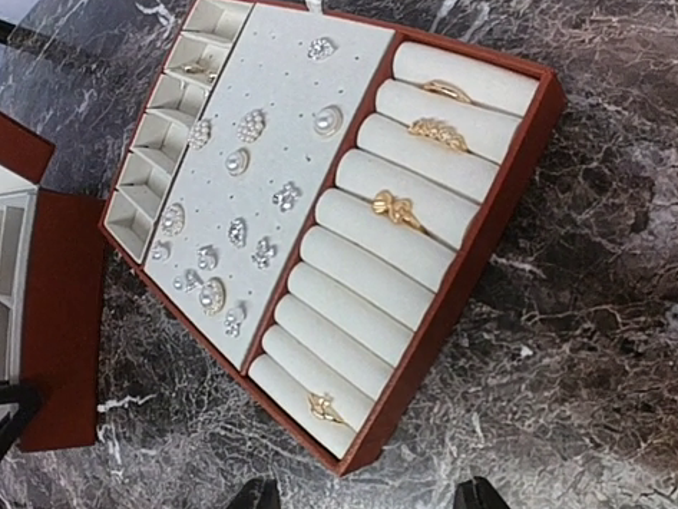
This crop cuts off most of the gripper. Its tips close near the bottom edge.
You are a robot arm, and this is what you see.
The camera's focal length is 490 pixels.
### Measure how far the cream-lined brown-edged tray seen at x=328, y=168 is from the gripper's fingertips. Give it in cm.
12.0

